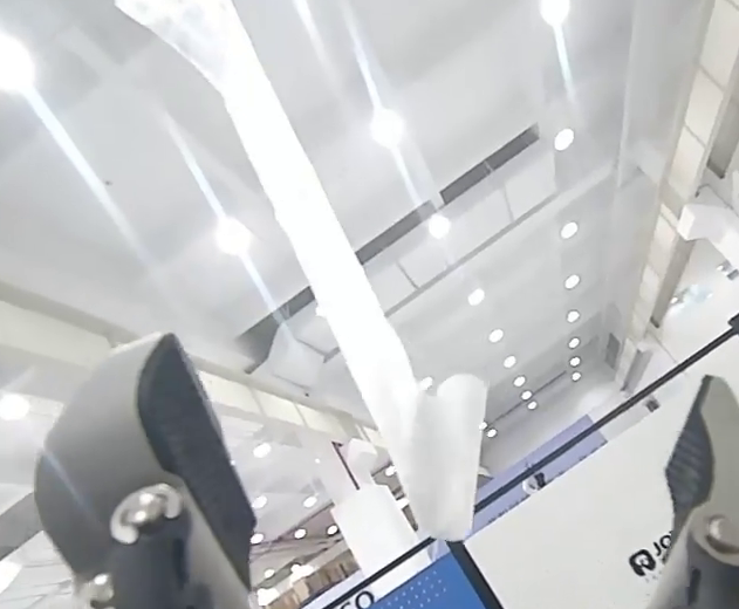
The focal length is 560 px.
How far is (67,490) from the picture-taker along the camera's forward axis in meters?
0.084

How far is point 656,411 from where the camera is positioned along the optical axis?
207.4cm

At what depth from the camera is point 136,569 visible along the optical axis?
0.245ft

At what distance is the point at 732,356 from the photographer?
2014mm

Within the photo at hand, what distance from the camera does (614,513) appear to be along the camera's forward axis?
2.019 meters

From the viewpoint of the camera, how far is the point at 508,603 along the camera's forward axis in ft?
6.749

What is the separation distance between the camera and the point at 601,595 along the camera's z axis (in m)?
1.943
